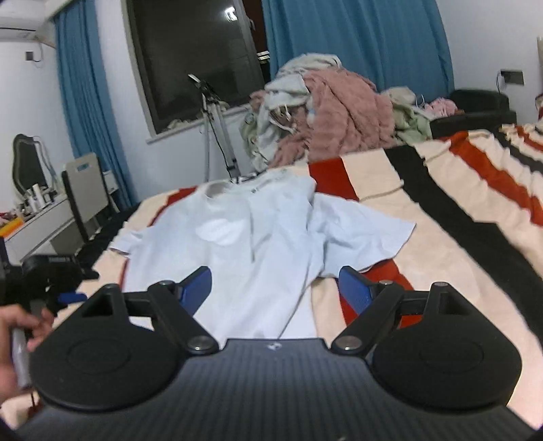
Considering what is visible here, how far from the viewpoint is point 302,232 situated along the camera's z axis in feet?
1.234

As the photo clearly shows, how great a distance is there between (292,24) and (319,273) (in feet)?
5.435

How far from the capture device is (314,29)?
1.345 meters

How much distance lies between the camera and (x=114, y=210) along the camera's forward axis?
1476mm

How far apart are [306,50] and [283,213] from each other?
1450 mm

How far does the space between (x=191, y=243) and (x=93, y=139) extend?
72.19 inches

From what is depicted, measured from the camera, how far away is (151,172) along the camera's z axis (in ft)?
5.926

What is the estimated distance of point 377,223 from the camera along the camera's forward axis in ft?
1.244

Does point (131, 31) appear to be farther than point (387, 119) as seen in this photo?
Yes

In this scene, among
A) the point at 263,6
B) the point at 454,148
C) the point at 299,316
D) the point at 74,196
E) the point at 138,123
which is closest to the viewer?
the point at 299,316

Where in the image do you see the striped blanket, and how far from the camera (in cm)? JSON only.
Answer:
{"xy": [441, 217], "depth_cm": 35.7}

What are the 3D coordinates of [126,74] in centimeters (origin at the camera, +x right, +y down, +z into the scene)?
(-116.6, -105.8, 150.2)

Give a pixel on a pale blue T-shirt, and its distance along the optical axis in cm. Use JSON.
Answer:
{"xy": [258, 234], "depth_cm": 40.2}

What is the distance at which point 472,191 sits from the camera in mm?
385

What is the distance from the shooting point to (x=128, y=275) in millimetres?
374

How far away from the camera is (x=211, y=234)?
0.460m

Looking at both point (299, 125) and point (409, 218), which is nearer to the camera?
point (409, 218)

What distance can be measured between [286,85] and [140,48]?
1.348 m

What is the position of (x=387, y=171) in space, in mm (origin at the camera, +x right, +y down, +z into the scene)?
(257, -89, 533)
